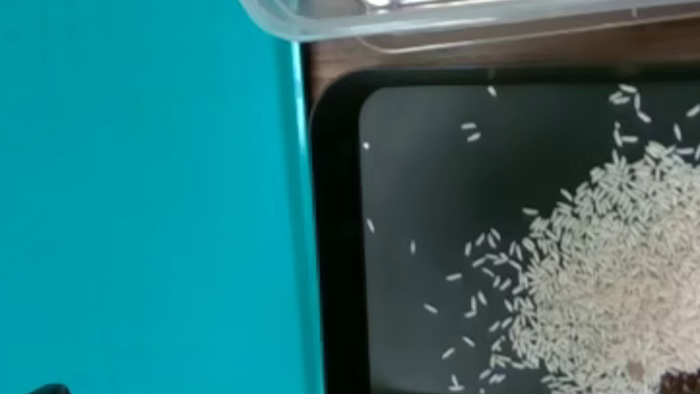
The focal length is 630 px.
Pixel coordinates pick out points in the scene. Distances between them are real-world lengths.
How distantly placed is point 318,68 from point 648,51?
13.6 centimetres

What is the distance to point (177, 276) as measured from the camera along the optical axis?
321mm

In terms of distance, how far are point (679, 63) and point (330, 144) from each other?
14.3cm

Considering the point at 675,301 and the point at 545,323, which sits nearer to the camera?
the point at 675,301

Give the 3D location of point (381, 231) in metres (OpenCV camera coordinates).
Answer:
(0.015, 0.016, 0.288)

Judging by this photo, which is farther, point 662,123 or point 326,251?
point 326,251

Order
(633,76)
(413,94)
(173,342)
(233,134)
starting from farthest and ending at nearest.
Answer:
(173,342)
(233,134)
(413,94)
(633,76)

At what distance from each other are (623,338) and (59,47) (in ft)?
0.969

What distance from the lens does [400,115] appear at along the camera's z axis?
0.274 m

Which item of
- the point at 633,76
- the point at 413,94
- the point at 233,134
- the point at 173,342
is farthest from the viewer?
the point at 173,342

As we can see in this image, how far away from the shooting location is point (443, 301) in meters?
0.289

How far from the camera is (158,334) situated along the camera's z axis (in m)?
0.332

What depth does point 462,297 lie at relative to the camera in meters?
0.287

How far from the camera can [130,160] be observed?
31.3 centimetres

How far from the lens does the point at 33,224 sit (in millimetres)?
336

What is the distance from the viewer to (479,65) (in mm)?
259

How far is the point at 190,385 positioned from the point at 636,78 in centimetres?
26.1

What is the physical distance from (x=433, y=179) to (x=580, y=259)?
0.237ft

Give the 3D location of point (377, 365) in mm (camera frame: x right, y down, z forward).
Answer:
(14, 82, 305)

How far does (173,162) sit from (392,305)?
0.126 m

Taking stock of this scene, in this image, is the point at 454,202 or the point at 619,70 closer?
the point at 619,70

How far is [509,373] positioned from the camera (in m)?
0.289

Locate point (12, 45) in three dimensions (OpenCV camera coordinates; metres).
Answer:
(-0.166, -0.075, 0.316)
